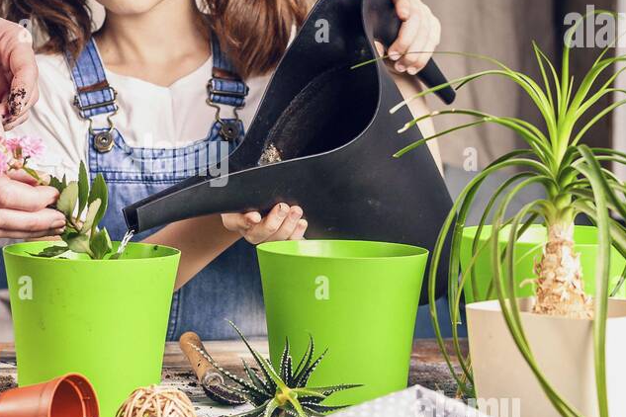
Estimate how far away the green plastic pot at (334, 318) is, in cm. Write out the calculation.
Edge pixels: (257, 256), (427, 256)
Actual span parallel to the image plane ≈ 16.2 cm
Span in pixels = 427 − 257 = 170 px
Focal length ≈ 970 px
Distance = focal length × actual span / span in pixels = 970 × 16.2 / 170 = 92.4 cm
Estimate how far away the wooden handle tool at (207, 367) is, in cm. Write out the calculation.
Edge pixels: (182, 333), (241, 405)
Actual span parallel to the image plane ≈ 9.7 cm
Span in pixels = √((241 − 182)² + (405 − 333)²) = 93 px
Distance = focal length × actual span / span in pixels = 970 × 9.7 / 93 = 101.2 cm
